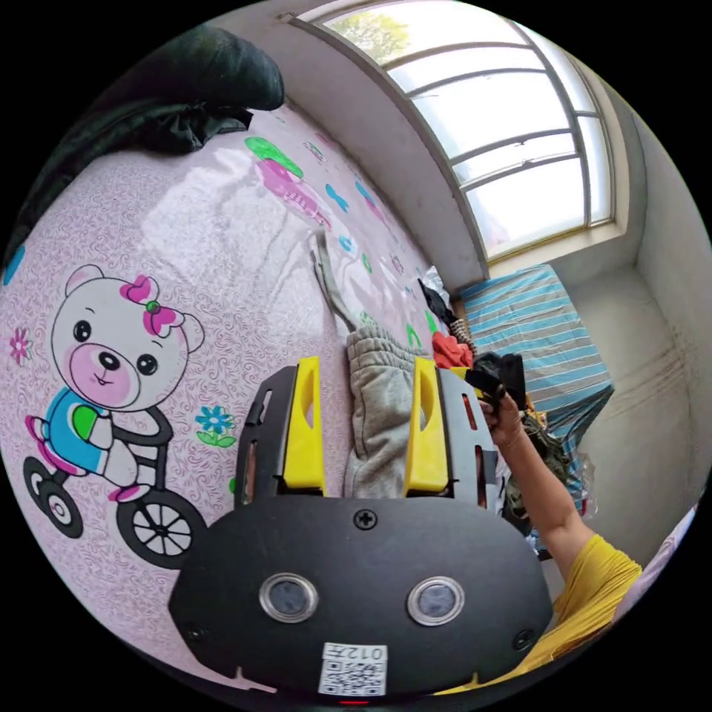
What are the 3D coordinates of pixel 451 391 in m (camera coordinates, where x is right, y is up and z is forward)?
(0.044, -0.014, 0.095)

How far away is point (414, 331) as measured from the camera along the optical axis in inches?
21.29

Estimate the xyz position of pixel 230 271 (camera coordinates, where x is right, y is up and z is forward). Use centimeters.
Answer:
(-11.7, 8.4, 15.8)

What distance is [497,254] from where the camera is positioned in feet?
5.292

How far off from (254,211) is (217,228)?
71 mm

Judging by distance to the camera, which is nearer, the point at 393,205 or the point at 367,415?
the point at 367,415

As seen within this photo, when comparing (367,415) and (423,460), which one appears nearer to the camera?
(423,460)

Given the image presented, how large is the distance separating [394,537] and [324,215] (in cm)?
45.2

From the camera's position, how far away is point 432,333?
720mm

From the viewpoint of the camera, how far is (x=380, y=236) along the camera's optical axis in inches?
24.27

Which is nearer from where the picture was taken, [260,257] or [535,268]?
[260,257]

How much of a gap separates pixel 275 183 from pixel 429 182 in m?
1.317

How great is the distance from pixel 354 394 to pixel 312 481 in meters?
0.164

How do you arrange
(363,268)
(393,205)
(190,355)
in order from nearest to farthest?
(190,355) → (363,268) → (393,205)

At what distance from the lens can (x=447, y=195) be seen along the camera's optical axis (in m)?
1.074

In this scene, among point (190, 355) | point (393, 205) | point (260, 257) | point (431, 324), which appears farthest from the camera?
point (393, 205)

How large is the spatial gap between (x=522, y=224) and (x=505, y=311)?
0.909m

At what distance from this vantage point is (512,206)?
46.42 inches

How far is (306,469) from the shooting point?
0.065m

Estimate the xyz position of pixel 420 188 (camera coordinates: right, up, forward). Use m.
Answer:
(0.403, 1.153, 1.059)

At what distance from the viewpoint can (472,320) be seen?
161.2 cm

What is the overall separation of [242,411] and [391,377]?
0.147 meters

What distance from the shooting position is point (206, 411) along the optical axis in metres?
0.115
